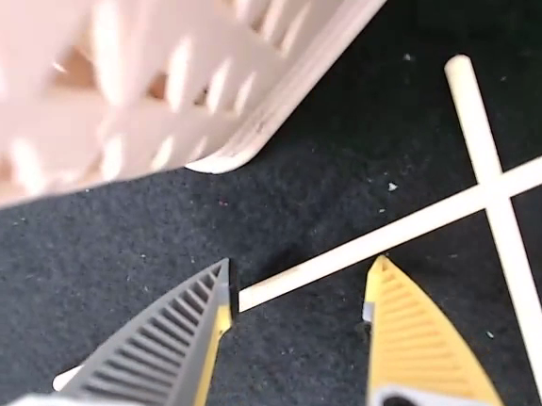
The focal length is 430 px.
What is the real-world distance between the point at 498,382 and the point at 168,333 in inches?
3.57

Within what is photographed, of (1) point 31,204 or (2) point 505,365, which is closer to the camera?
(2) point 505,365

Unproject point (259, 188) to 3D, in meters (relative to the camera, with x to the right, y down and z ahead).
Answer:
(-0.003, -0.004, 0.124)

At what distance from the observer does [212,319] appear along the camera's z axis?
4.13 inches

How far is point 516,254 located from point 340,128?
0.06 meters

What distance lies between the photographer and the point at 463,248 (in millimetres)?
115

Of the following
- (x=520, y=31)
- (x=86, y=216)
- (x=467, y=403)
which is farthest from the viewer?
(x=86, y=216)

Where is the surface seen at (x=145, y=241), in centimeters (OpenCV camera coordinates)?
(-4.0, 1.2, 13.5)

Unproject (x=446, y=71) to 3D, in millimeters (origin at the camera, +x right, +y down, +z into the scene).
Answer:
(43, -32, 108)

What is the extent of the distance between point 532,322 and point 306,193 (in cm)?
6.8

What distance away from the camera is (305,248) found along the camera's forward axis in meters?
0.12

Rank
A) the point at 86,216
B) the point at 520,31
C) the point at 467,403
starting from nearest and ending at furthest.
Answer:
the point at 467,403
the point at 520,31
the point at 86,216

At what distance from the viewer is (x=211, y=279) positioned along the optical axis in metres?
0.12

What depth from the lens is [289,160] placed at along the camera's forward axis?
120 millimetres

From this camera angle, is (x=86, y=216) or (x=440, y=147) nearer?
(x=440, y=147)

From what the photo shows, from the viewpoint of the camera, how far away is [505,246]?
112 mm

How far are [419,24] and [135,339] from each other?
0.327ft

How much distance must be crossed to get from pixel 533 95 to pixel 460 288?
5.1cm

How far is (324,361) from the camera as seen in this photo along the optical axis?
0.13 metres

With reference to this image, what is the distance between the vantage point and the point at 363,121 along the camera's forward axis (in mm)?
114

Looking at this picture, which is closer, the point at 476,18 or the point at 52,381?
the point at 476,18

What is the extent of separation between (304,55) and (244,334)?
3.30 inches

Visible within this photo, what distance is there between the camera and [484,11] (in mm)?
104
